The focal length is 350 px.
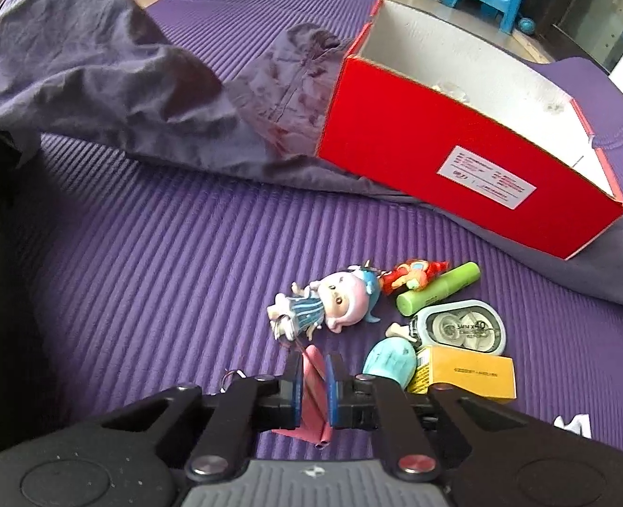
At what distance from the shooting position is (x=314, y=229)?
0.271 meters

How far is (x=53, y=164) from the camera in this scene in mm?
257

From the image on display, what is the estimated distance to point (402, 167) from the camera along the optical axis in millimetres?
280

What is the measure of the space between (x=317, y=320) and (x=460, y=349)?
9.3 cm

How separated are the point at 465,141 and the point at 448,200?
0.067 meters

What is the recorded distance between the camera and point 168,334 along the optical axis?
0.664ft

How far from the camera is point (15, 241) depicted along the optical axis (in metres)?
0.209

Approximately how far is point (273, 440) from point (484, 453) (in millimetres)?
149

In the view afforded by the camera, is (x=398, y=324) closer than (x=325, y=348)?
No

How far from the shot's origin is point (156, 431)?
0.068m

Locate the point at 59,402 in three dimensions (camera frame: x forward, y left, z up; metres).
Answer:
(0.160, 0.154, -0.088)

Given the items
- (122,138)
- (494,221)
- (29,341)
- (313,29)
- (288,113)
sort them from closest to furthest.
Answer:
(29,341), (122,138), (494,221), (288,113), (313,29)

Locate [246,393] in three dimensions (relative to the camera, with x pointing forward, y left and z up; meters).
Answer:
(0.090, 0.018, -0.038)

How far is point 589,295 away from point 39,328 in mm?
512

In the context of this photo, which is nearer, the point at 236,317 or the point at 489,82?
the point at 236,317

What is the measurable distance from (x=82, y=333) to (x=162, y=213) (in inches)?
4.24

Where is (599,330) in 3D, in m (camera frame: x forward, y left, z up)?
(0.283, -0.314, -0.079)

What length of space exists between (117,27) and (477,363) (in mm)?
363

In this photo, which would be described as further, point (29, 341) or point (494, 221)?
point (494, 221)

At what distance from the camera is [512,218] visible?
11.11 inches

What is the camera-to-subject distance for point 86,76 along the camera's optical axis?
198mm

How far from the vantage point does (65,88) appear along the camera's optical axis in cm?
18.9

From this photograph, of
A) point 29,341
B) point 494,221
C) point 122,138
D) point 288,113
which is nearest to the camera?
point 29,341
